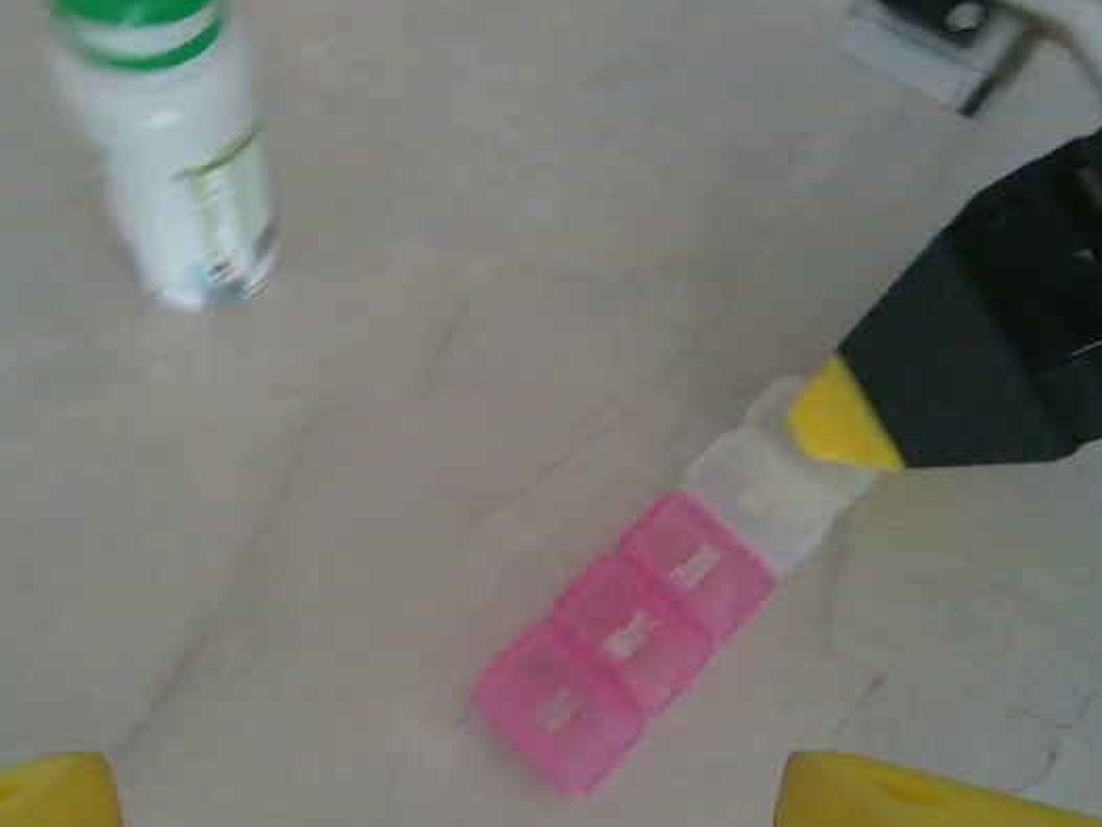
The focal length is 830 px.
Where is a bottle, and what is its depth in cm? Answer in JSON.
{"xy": [151, 70], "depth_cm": 18.9}
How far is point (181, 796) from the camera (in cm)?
21.5
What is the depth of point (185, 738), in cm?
22.1
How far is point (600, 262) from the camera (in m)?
0.294
